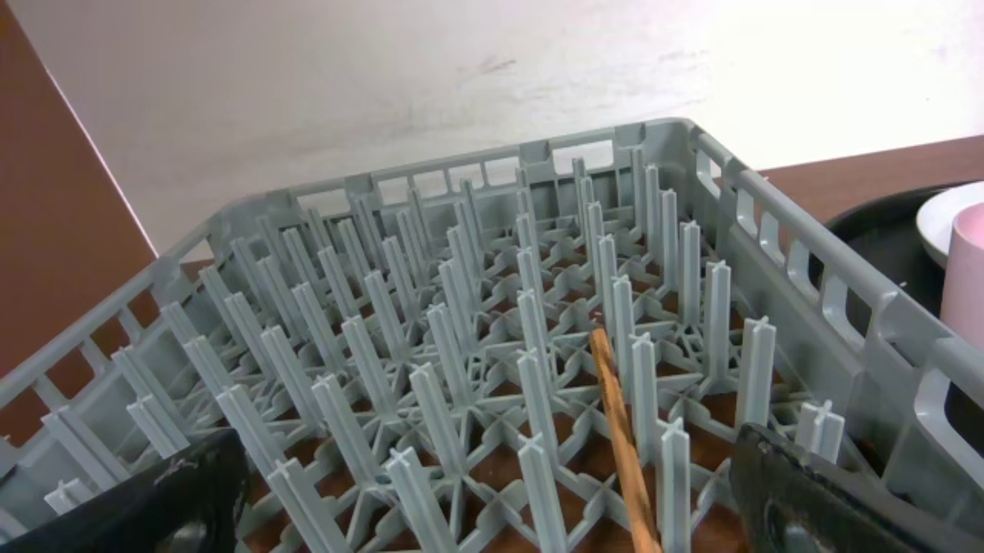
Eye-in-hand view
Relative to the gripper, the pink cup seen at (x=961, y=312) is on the right.
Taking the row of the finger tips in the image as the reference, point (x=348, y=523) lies below it.
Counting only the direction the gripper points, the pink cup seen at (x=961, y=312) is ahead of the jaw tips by 0.16 meters.
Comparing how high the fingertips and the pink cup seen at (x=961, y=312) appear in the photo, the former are lower.
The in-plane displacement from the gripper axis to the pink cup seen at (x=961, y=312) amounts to 0.25 meters to the right and 0.06 meters down.
